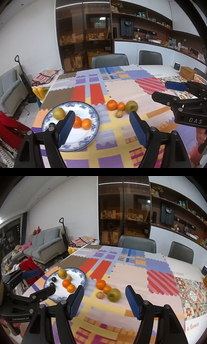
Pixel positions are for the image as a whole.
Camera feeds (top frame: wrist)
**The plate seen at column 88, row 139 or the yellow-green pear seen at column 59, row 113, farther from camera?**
the yellow-green pear

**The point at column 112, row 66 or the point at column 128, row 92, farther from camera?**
the point at column 112, row 66

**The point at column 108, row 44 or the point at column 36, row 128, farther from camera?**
the point at column 108, row 44

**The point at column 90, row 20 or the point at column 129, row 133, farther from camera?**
the point at column 90, row 20

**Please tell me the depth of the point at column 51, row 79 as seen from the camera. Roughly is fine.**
around 1.17 m

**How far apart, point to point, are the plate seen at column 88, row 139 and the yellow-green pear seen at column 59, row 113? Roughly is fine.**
around 0.13 m

